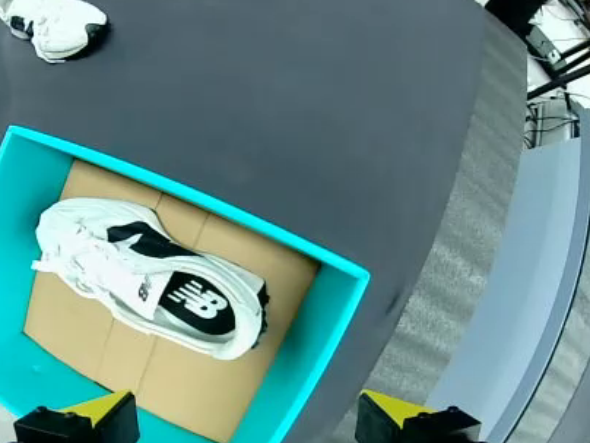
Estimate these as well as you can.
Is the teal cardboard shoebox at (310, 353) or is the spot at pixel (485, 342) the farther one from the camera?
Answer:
The spot at pixel (485, 342) lies farther out.
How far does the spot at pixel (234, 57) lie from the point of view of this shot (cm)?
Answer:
Roughly 37 centimetres from the viewpoint.
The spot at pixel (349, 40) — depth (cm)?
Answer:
About 40 centimetres.
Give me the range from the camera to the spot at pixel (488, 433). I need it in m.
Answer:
0.45 metres, roughly.
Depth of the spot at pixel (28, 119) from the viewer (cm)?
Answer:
33 centimetres, roughly.
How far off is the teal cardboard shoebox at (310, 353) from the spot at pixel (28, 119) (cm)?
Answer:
approx 51 centimetres
